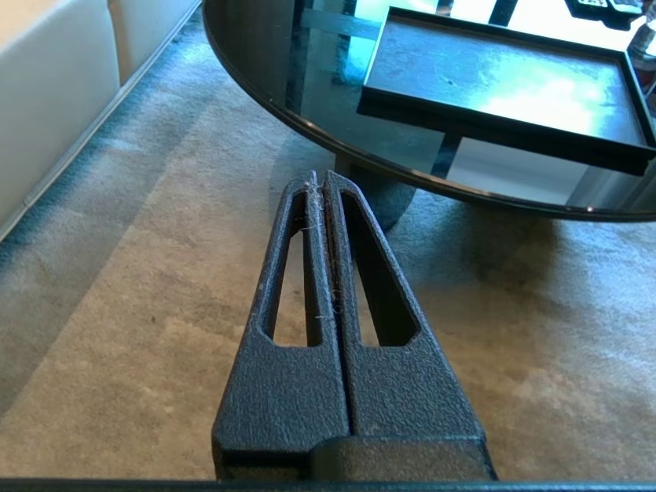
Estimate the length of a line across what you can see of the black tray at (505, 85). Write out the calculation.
Real size ≈ 35.1 cm
Edge pixels: (374, 57), (649, 117)
Size in the image = √((649 - 374)² + (117 - 57)²) = 281 px
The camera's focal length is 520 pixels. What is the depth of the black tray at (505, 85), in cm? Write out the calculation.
Distance = focal length · real size / size in the image = 520 · 35.1 / 281 = 65.0 cm
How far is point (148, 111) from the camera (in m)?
1.320
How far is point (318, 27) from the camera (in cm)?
77.1
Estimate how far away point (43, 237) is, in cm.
103.0
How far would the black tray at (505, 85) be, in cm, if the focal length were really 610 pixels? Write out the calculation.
Distance = focal length · real size / size in the image = 610 · 35.1 / 281 = 76.2 cm
